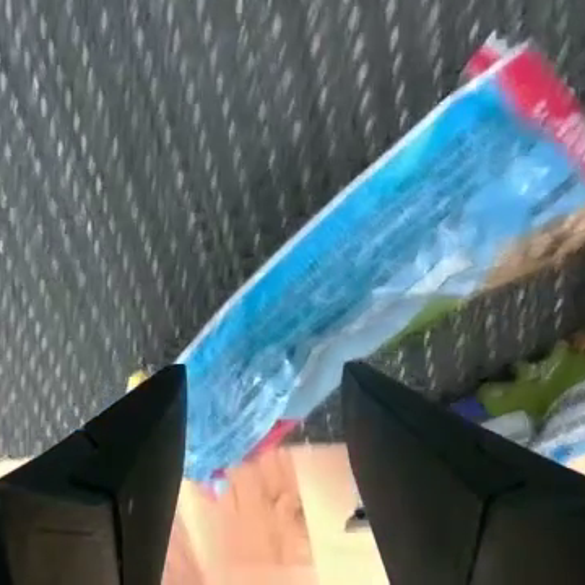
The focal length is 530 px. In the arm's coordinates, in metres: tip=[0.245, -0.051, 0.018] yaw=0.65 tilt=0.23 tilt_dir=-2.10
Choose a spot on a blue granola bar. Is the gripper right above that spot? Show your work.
Blue granola bar: at (411, 244)
Spot straight below the gripper: (278, 349)
Error right in the image: about 0.027 m
Error up in the image: about 0.027 m
Image right, in the arm's axes = (cos(yaw), sin(yaw)) = (cos(0.65), sin(0.65)) = (0.796, 0.605)
Image up, in the arm's axes = (-sin(yaw), cos(yaw)) = (-0.605, 0.796)
Move = error right * image right + error up * image up = 0.027 * (0.796, 0.605) + 0.027 * (-0.605, 0.796) = (0.005, 0.038) m
Goal = tip + move = (0.245, -0.051) + (0.005, 0.038) = (0.250, -0.013) m
Length of the move = sqrt(0.005^2 + 0.038^2) = 0.038 m
Lined up (within 0.02 m)? 0.038 >= 0.02, so no
